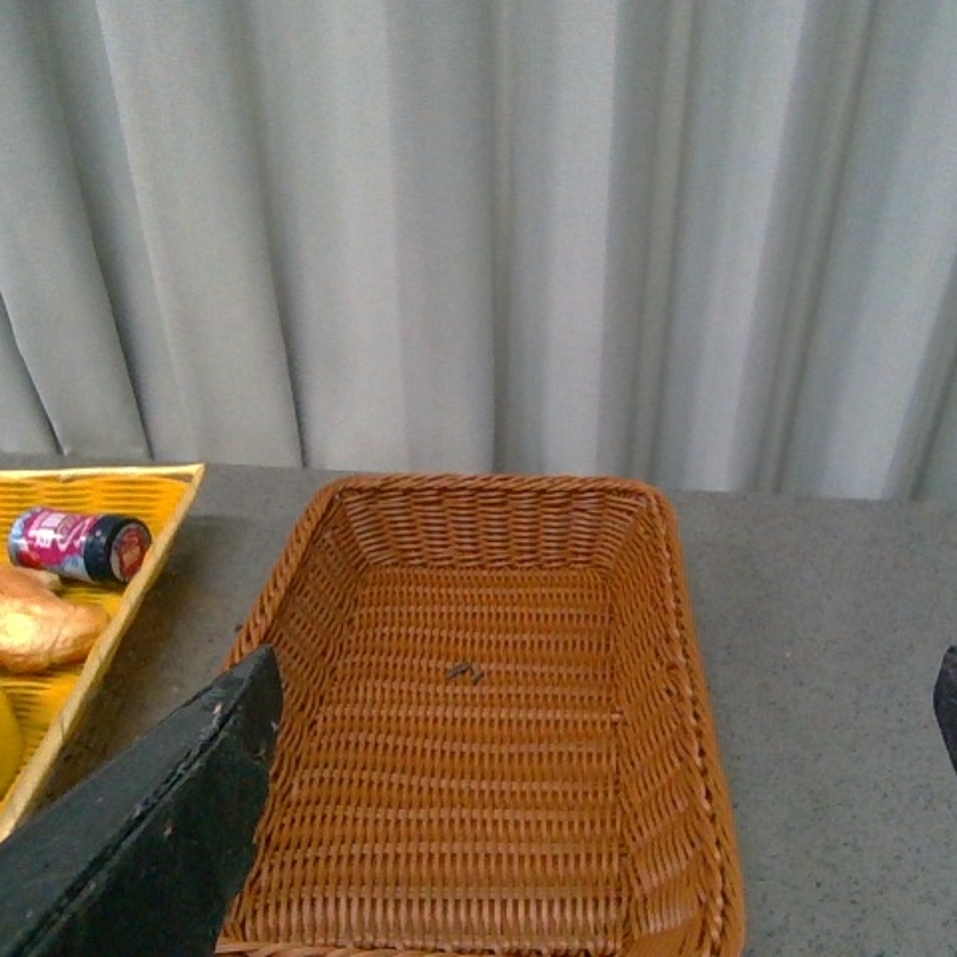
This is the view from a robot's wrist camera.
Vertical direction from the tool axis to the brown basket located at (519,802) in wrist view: down
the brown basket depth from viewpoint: 39.7 cm
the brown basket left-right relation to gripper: left
